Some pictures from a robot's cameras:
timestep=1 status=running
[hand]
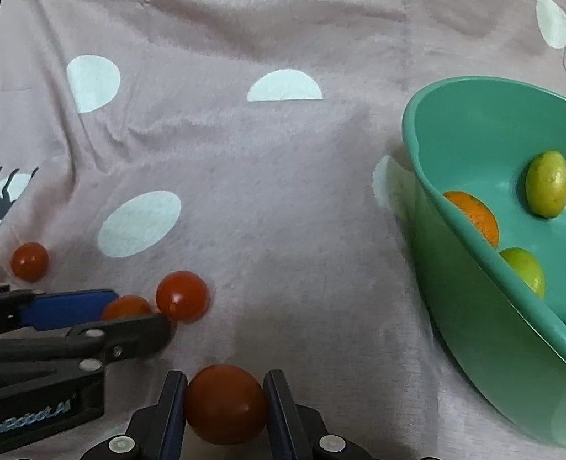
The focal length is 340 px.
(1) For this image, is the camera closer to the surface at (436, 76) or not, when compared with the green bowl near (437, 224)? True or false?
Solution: False.
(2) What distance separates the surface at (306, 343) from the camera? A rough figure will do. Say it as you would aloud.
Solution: Fourteen centimetres.
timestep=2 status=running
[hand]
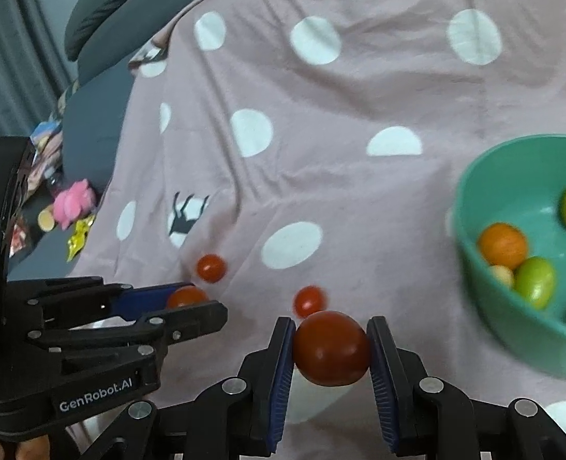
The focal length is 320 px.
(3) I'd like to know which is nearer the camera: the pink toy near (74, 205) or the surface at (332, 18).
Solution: The surface at (332, 18).
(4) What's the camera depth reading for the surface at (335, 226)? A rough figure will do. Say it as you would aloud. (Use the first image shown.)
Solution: Seventeen centimetres.
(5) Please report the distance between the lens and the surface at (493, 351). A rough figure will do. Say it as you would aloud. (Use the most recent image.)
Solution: Sixteen centimetres.
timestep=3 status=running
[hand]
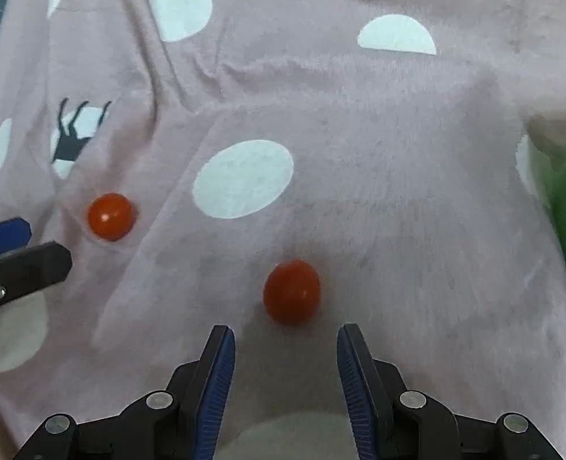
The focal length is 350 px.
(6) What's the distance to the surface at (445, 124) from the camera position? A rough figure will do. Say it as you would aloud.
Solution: Twenty centimetres.
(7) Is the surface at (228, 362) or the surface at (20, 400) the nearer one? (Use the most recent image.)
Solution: The surface at (228, 362).
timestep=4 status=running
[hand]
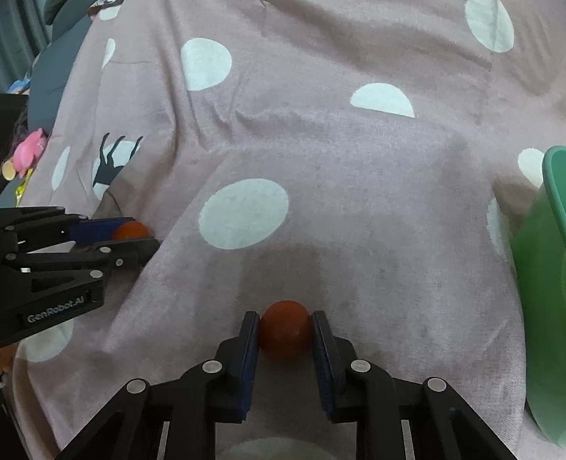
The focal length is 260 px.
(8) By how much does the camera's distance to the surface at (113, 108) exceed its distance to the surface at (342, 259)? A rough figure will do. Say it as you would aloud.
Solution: Eight centimetres.
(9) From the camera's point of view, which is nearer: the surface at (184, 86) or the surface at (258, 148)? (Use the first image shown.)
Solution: The surface at (258, 148).
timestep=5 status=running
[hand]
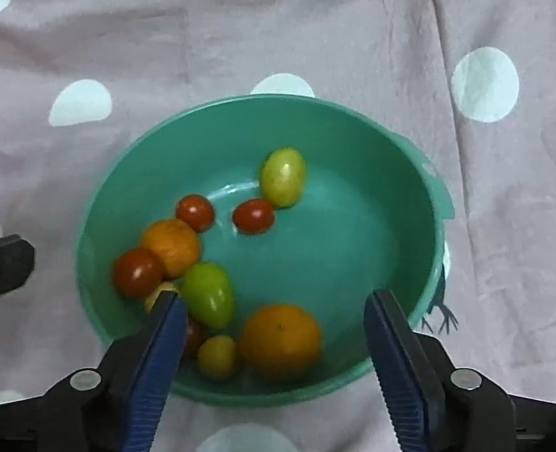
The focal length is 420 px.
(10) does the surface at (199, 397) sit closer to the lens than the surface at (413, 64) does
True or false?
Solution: True.
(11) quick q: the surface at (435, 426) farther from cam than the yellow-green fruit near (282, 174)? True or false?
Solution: False.
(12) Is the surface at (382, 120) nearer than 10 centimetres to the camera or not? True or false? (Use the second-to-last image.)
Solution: False.
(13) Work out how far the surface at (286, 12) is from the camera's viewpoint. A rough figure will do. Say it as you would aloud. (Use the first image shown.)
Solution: Twenty-seven centimetres.
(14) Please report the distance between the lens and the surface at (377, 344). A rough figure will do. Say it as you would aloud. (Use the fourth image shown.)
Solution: Eleven centimetres.
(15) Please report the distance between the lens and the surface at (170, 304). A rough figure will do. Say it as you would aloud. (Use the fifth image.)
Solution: Eleven centimetres.
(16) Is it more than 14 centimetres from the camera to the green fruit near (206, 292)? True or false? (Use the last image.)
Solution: True.
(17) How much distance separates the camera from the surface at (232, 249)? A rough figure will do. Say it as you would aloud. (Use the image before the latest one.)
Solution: Sixteen centimetres.
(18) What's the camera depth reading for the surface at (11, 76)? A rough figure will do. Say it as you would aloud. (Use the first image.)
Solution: Twenty-seven centimetres.
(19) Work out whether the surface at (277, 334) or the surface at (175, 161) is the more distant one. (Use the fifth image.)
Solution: The surface at (175, 161).
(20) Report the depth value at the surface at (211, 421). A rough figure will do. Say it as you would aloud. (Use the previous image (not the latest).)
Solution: Six centimetres.
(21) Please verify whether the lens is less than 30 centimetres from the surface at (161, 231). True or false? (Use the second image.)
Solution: False.
